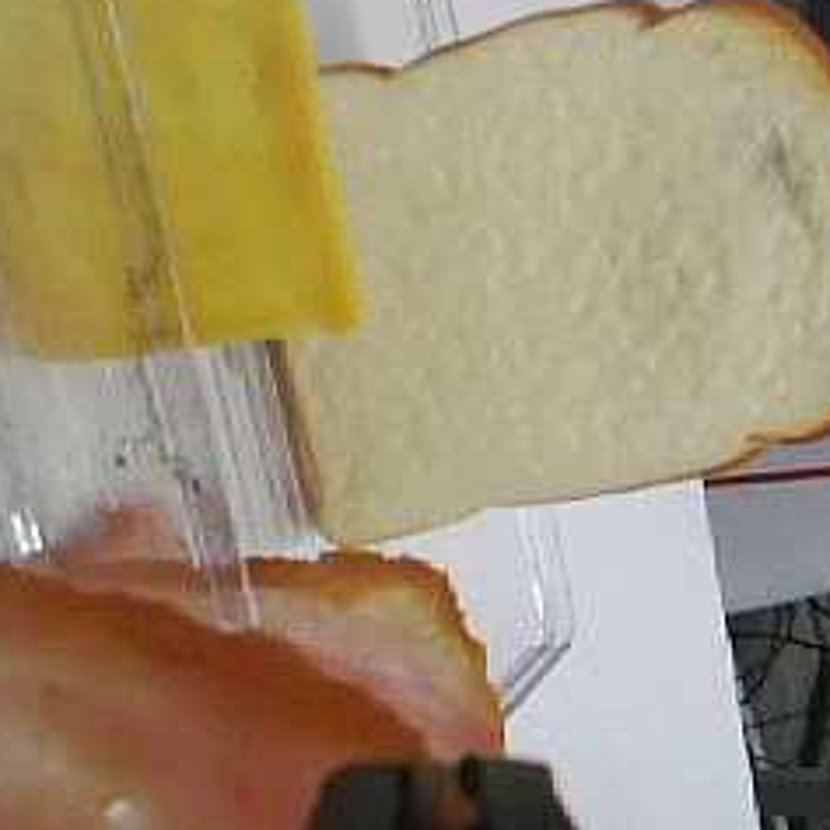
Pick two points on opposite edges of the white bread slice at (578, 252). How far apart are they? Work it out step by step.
Actual size ≈ 9.9 cm
Edges: (531, 18), (626, 485)
Size in pixels = √((626 - 531)² + (485 - 18)²) = 477 px
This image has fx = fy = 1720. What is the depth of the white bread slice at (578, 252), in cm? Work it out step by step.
Distance from the camera = focal length · actual size / size in pixels = 1720 · 9.9 / 477 = 35.7 cm
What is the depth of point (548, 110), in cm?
35.4
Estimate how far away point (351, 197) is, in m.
0.368
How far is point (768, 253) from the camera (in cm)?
35.2
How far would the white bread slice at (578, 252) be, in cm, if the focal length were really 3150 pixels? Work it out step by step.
Distance from the camera = focal length · actual size / size in pixels = 3150 · 9.9 / 477 = 65.4 cm
